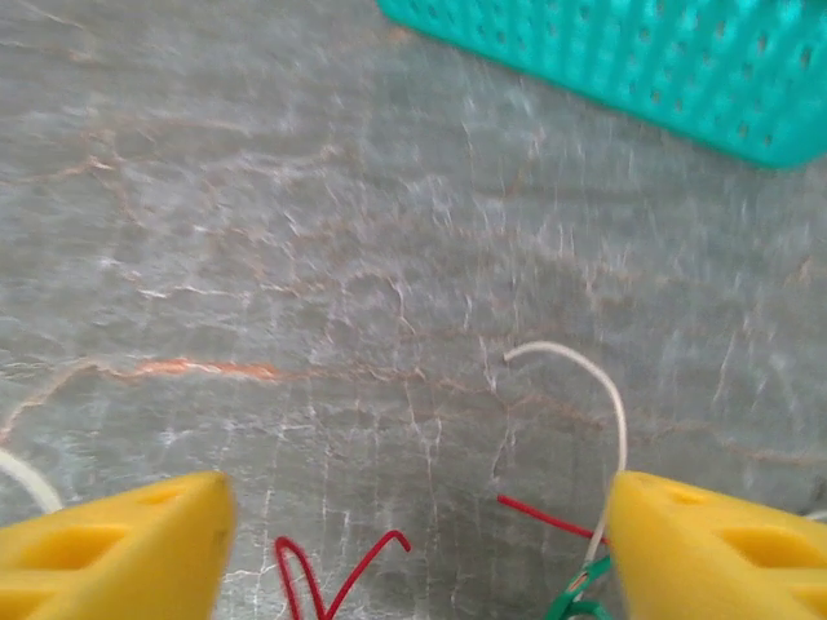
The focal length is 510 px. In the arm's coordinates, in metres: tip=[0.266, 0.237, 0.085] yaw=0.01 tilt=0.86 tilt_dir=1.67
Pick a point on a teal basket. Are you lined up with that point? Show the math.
Teal basket: pixel (728, 74)
Spot straight below the gripper: (442, 505)
Gap right in the image ≈ 0.092 m
Gap up in the image ≈ 0.122 m
Image right, in the arm's axes = (cos(yaw), sin(yaw)) = (cos(0.01), sin(0.01)) = (1.000, 0.010)
Image up, in the arm's axes = (-sin(yaw), cos(yaw)) = (-0.010, 1.000)
Move = gap right × image right + gap up × image up = 0.092 × (1.000, 0.010) + 0.122 × (-0.010, 1.000) = (0.091, 0.123) m
Target = tip + move = (0.266, 0.237) + (0.091, 0.123) = (0.357, 0.360) m
Length of the move = √(0.091² + 0.123²) = 0.153 m
Lined up (within 0.02 m)? 0.153 ≥ 0.02, so no
